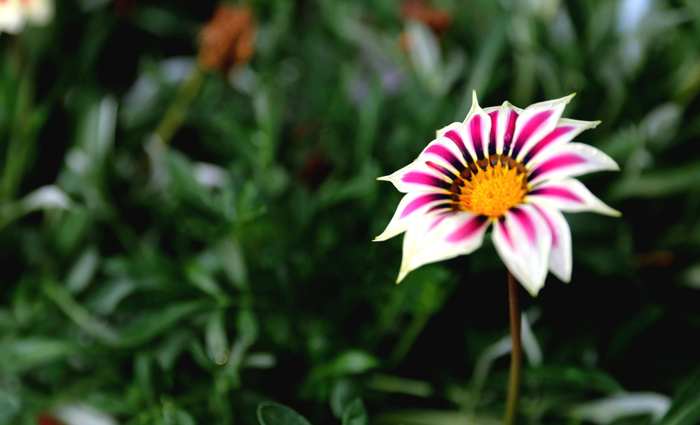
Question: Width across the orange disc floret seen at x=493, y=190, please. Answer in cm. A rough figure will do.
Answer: 2

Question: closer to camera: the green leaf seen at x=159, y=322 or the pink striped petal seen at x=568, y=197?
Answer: pink striped petal

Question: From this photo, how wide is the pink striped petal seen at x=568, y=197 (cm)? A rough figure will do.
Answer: 1

